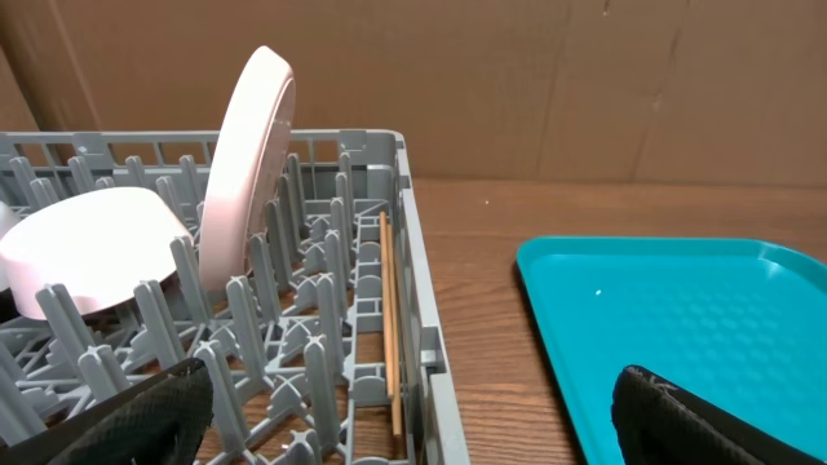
Input: The thin wooden stick at (x=387, y=322) sits on which side of the fingers, left or right?
Output: Left
Input: How far ahead, along the approach direction, is the thin wooden stick at (x=387, y=322) from the gripper fingers, in millimetres?
Output: ~183 millimeters
